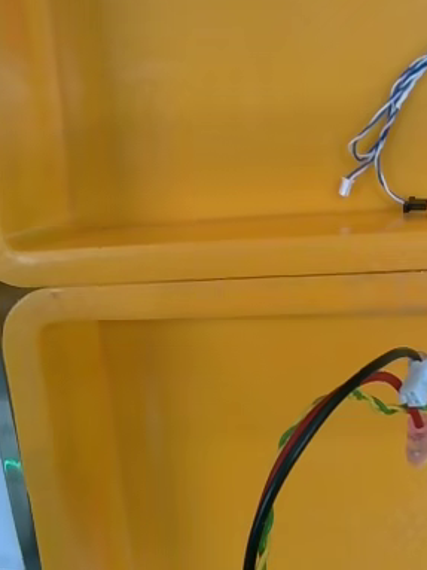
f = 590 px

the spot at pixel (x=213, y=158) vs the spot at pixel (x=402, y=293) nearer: spot at pixel (x=402, y=293)
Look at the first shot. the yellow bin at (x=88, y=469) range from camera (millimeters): 293
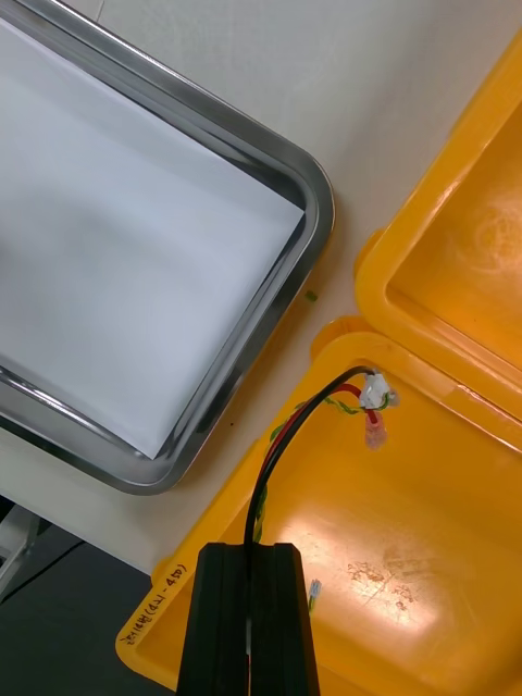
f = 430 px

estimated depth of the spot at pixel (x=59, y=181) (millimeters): 272
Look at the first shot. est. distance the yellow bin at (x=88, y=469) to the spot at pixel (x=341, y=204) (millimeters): 181
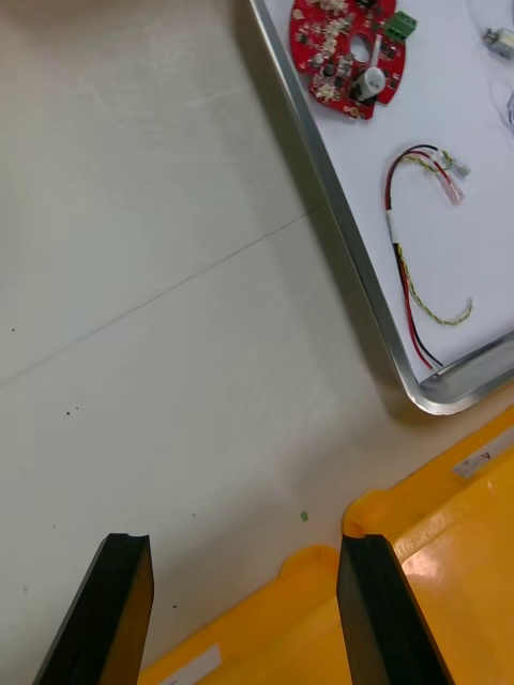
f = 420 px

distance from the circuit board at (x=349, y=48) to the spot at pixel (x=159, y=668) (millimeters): 436
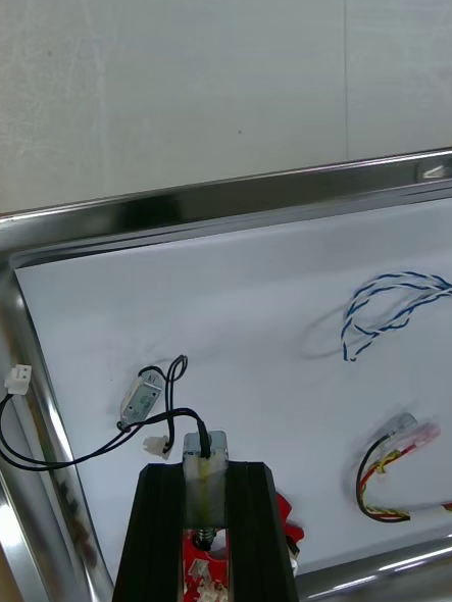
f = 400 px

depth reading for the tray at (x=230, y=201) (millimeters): 131
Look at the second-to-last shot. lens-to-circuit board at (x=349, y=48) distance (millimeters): 279
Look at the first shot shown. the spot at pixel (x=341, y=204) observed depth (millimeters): 285
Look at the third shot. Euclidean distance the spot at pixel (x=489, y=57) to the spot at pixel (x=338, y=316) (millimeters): 227
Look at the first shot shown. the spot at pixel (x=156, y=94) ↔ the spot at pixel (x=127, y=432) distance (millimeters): 177
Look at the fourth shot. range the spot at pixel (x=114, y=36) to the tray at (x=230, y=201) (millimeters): 72
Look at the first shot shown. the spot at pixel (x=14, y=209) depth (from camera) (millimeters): 257
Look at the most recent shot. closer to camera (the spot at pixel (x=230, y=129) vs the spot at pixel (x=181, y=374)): spot at pixel (x=230, y=129)
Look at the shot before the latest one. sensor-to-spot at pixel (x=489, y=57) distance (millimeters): 313
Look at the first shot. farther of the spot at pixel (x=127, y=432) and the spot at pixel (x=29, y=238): spot at pixel (x=127, y=432)
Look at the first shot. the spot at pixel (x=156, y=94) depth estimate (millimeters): 291
